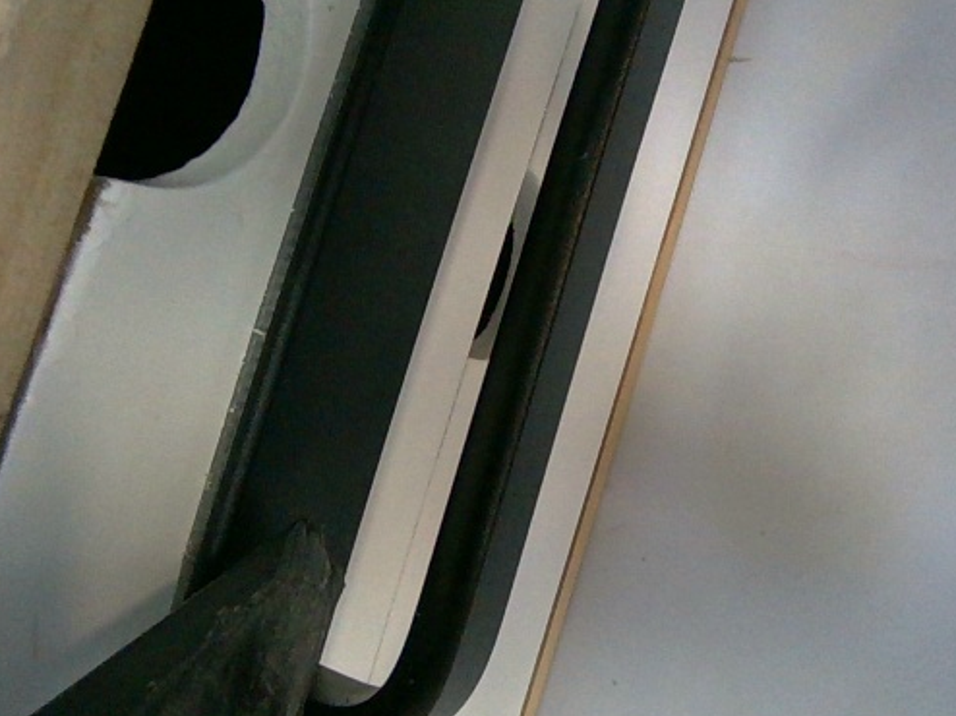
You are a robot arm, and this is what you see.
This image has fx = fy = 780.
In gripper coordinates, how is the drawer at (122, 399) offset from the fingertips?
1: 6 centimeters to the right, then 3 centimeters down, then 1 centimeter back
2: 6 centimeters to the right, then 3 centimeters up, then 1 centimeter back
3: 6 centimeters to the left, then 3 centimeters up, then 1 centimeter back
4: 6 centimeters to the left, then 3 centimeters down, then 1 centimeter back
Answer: 3
